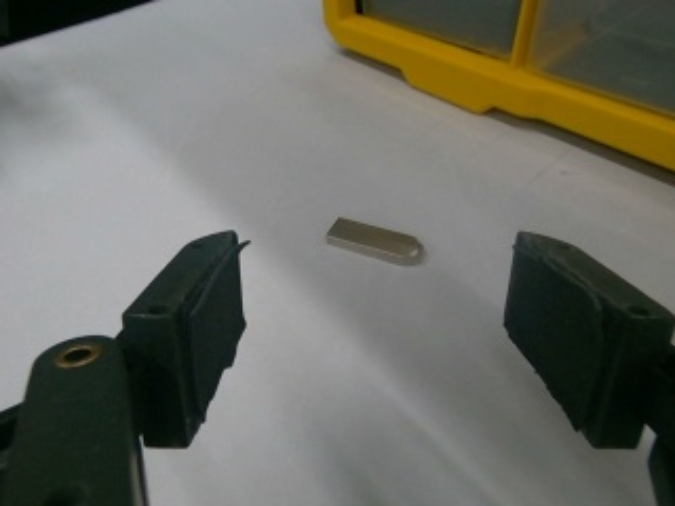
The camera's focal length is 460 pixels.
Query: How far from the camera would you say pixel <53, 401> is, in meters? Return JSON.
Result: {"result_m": 0.058}
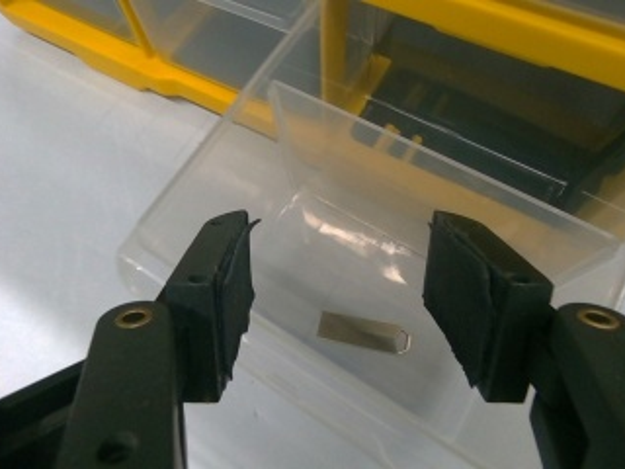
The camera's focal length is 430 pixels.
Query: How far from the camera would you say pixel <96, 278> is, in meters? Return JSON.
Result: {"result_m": 0.222}
